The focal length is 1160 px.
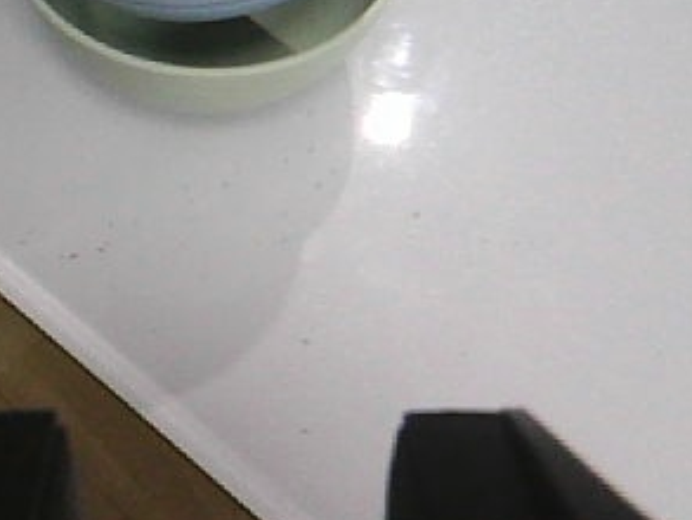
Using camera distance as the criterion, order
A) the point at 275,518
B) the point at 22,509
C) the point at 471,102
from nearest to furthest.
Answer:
the point at 22,509
the point at 275,518
the point at 471,102

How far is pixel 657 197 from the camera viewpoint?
1.364 feet

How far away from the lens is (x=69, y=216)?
1.250ft

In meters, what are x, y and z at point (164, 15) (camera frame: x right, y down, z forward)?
(-0.055, -0.075, 0.350)

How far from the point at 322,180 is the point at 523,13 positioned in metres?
0.108

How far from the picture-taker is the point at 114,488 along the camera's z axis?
109.8 cm

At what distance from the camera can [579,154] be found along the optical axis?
1.376 feet

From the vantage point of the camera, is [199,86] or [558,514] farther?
[199,86]

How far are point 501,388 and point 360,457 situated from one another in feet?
0.168

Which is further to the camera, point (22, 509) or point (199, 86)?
point (199, 86)

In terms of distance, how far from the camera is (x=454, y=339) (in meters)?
0.382

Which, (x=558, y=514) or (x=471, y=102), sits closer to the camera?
(x=558, y=514)

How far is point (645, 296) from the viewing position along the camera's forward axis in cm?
39.9

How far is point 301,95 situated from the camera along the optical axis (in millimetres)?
415

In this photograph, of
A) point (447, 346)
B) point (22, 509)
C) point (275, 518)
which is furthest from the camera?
point (447, 346)

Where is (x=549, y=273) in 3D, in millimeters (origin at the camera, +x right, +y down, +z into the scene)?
(66, 4, 397)

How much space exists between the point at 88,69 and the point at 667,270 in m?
0.209

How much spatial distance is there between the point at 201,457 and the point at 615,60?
21.3 cm

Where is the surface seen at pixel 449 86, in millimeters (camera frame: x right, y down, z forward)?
(37, -63, 425)

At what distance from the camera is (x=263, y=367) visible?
368 millimetres

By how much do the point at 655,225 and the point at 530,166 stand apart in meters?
0.045

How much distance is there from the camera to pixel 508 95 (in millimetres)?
427

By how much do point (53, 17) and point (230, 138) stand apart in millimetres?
81
